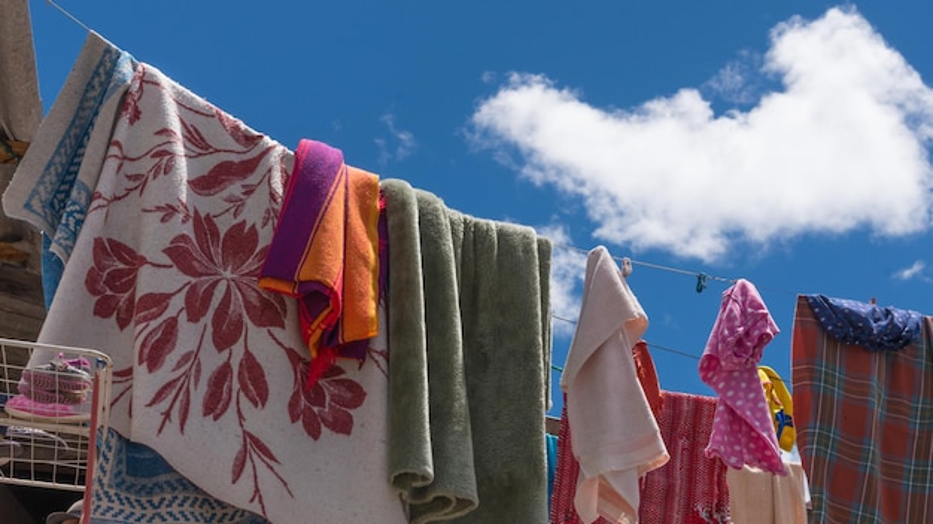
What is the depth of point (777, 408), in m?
3.44
